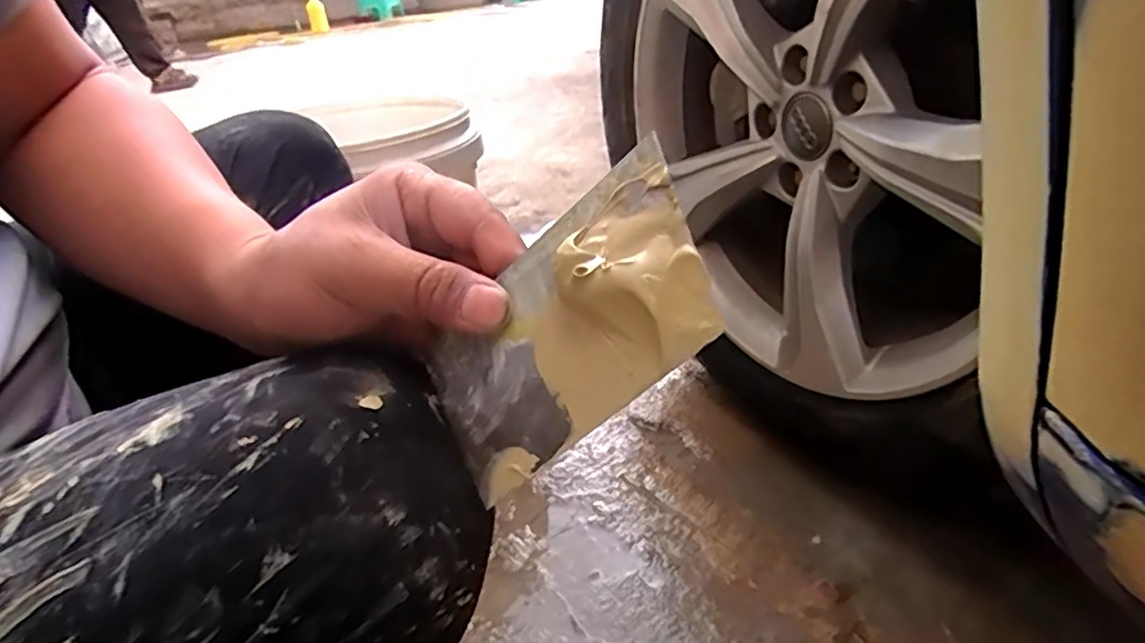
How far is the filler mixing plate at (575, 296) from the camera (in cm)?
23.4
